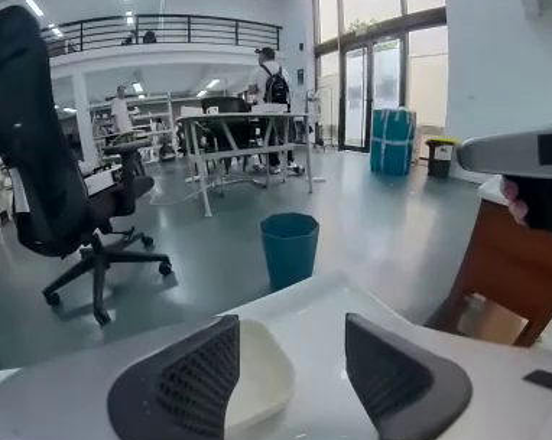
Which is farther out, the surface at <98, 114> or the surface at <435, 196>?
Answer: the surface at <98, 114>
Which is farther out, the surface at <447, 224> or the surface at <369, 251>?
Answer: the surface at <447, 224>
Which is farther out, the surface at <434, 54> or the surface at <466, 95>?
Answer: the surface at <434, 54>
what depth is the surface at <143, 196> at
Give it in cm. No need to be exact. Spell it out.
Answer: two hundred twenty-two centimetres
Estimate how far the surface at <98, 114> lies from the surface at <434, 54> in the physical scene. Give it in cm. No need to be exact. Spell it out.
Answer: seven hundred fifty-two centimetres
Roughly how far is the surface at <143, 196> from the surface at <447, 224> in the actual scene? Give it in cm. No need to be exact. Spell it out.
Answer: two hundred eighty-six centimetres
